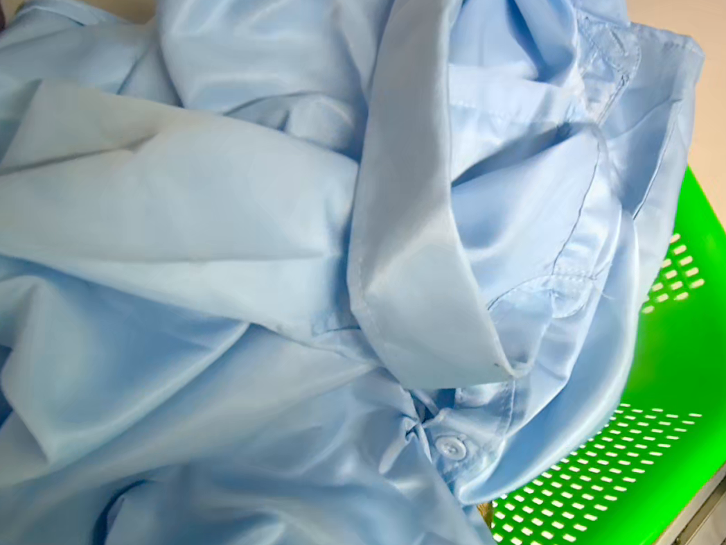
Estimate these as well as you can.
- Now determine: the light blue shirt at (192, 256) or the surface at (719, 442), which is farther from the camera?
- The surface at (719, 442) is farther.
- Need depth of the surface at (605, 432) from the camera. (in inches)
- The surface at (605, 432) sits about 8.8 in away.
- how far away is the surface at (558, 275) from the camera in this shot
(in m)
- Roughly 0.167 m from the viewpoint.
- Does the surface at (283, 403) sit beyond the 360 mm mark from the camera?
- No
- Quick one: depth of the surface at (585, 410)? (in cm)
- Roughly 16.7 cm from the viewpoint.
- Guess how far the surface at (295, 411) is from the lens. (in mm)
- Depth: 148 mm.
